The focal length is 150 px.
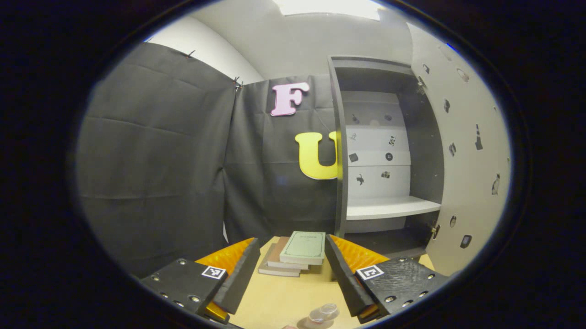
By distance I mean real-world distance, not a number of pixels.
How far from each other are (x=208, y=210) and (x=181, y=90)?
3.038 feet

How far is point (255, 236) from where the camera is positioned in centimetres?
95.1

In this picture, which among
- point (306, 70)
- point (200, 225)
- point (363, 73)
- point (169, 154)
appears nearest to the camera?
point (363, 73)

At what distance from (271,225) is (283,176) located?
0.403m

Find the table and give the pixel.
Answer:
(279, 297)

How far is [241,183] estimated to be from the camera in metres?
1.004

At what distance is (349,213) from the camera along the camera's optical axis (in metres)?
0.417

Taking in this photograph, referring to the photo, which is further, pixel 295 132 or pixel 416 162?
pixel 295 132

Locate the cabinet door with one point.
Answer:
(471, 173)

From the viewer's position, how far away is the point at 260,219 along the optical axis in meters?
0.969

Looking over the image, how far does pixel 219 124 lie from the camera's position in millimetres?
987

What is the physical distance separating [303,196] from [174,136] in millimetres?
890

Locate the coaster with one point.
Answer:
(307, 324)

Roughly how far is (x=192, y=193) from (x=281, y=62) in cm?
255.6

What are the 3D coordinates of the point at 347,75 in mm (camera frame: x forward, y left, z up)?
(498, -248, 465)

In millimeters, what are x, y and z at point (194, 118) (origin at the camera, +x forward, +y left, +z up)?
(759, 638, 363)

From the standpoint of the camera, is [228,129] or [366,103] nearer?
[366,103]

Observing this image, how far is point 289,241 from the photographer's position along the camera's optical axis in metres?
0.654

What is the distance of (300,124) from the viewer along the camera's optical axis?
3.163 feet

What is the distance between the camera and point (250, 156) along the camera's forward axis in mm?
1009

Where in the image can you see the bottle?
[322, 314]
